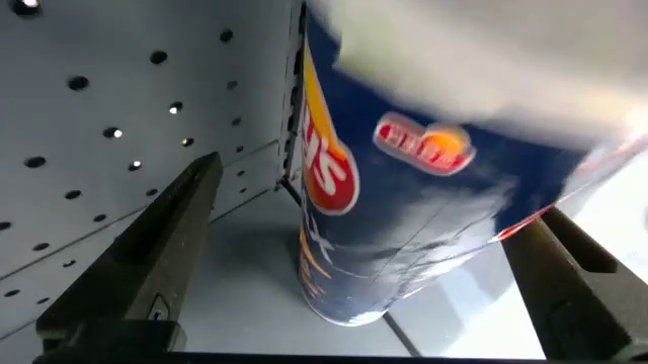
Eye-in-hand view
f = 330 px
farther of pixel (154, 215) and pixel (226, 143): Pixel (226, 143).
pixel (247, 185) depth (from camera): 0.221 m.
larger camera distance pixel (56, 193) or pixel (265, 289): Pixel (265, 289).
